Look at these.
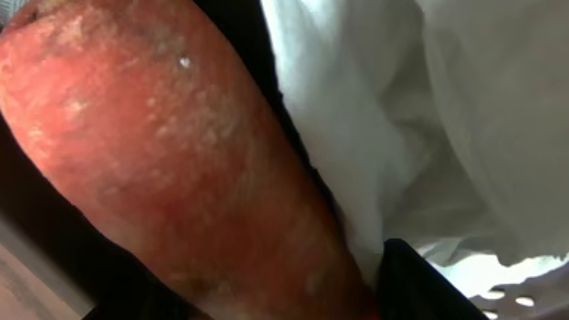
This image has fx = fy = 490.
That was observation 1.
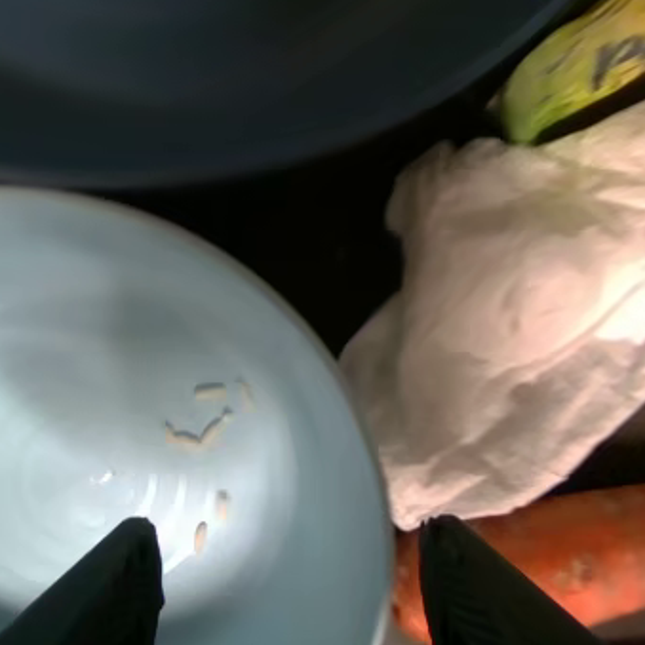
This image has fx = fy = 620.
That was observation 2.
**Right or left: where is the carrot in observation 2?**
right

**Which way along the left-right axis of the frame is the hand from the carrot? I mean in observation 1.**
right

